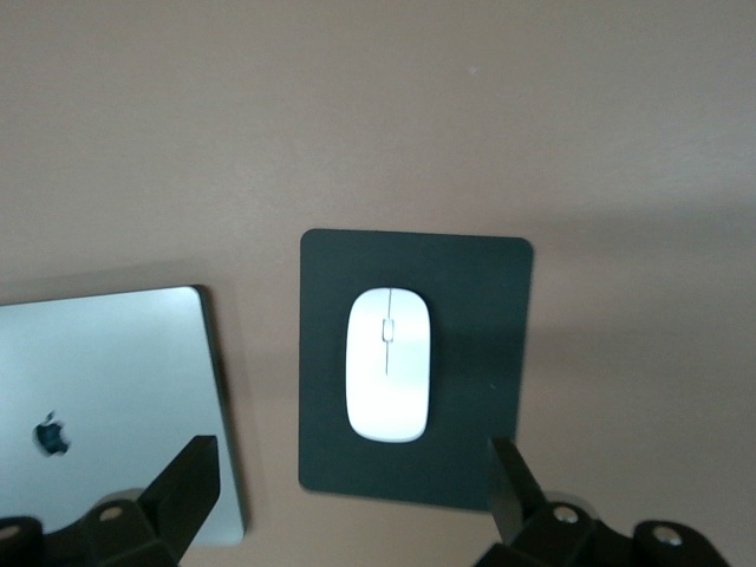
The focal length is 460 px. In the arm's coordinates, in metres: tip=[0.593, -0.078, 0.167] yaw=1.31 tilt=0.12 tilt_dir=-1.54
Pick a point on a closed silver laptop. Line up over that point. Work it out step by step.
Closed silver laptop: at (106, 390)
Where the gripper would land: (393, 351)
Error right in the image ≈ -0.228 m
Error up in the image ≈ -0.037 m
Image right, in the arm's axes = (cos(yaw), sin(yaw)) = (cos(1.31), sin(1.31)) = (0.258, 0.966)
Image up, in the arm's axes = (-sin(yaw), cos(yaw)) = (-0.966, 0.258)
Move = error right × image right + error up × image up = -0.228 × (0.258, 0.966) + (-0.037) × (-0.966, 0.258) = (-0.023, -0.230) m
Target = tip + move = (0.593, -0.078) + (-0.023, -0.230) = (0.570, -0.308) m
Length of the move = √((-0.023)² + (-0.230)²) = 0.231 m
Lined up before the move (within 0.02 m)? 0.231 ≥ 0.02, so no
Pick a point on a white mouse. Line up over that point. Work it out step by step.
White mouse: at (388, 364)
Where the gripper would land: (393, 351)
Error right in the image ≈ -0.004 m
Error up in the image ≈ -0.009 m
Image right, in the arm's axes = (cos(yaw), sin(yaw)) = (cos(1.31), sin(1.31)) = (0.258, 0.966)
Image up, in the arm's axes = (-sin(yaw), cos(yaw)) = (-0.966, 0.258)
Move = error right × image right + error up × image up = -0.004 × (0.258, 0.966) + (-0.009) × (-0.966, 0.258) = (0.008, -0.006) m
Target = tip + move = (0.593, -0.078) + (0.008, -0.006) = (0.601, -0.084) m
Length of the move = √(0.008² + (-0.006)²) = 0.010 m
Lined up before the move (within 0.02 m)? 0.010 < 0.02, so yes
